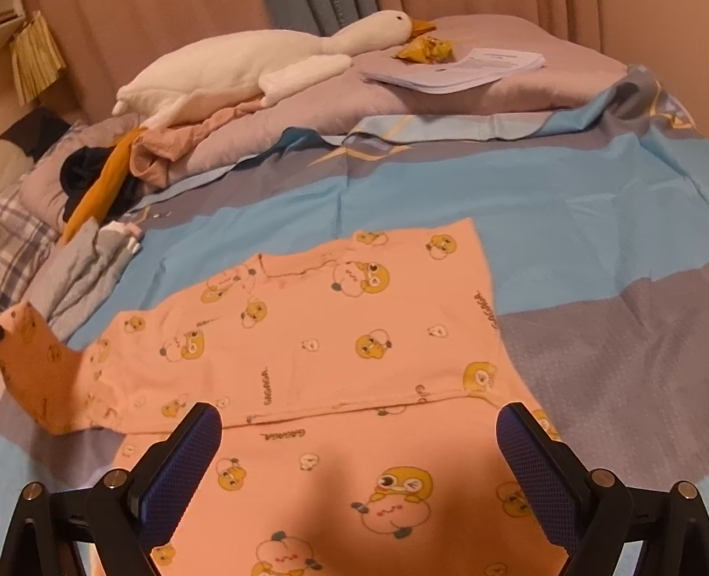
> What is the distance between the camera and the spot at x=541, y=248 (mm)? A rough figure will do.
273 millimeters.
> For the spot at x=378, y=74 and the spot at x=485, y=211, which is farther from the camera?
The spot at x=378, y=74.
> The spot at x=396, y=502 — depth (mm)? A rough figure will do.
171 millimeters.
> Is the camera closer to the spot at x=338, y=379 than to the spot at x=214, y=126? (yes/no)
Yes.
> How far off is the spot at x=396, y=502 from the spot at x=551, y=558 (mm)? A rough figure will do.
99 millimeters.
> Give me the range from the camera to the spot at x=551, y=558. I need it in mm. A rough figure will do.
120 millimeters.
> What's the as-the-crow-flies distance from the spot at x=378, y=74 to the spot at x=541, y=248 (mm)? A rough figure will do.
449 millimeters.
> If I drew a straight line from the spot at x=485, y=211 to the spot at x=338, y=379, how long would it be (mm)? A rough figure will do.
218 millimeters.
